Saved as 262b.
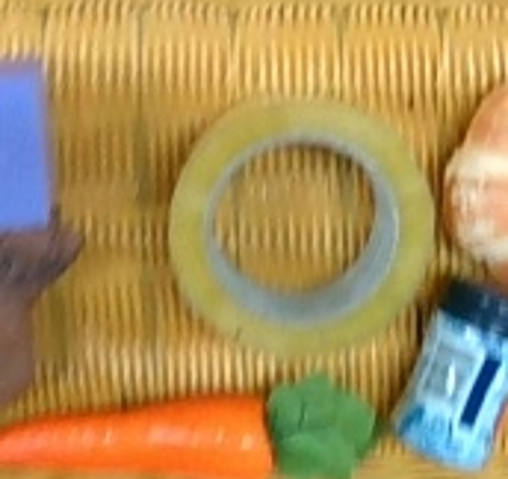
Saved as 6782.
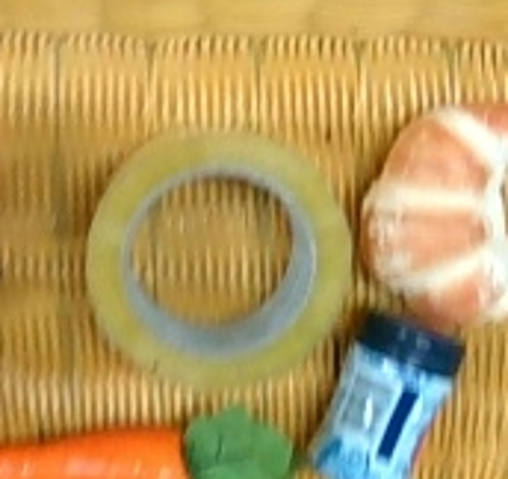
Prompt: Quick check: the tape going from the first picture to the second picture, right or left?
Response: Left.

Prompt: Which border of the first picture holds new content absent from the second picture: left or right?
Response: Left.

